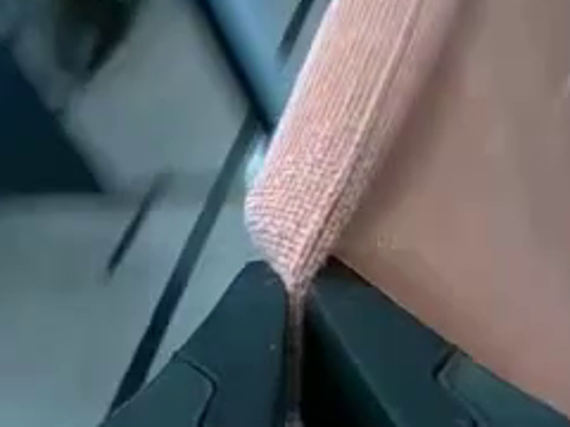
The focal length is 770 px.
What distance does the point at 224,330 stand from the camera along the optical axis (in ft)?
0.257

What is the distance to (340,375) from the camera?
0.265 feet

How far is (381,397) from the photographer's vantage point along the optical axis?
70 mm

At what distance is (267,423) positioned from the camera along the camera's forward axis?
2.46 inches

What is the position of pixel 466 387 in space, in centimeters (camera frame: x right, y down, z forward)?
(1.5, 1.5, 6.9)

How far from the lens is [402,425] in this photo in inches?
2.56

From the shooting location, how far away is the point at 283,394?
7.2 centimetres

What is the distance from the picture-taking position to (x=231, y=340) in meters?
0.076

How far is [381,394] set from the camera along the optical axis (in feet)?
0.228

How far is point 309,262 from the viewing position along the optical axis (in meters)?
0.098
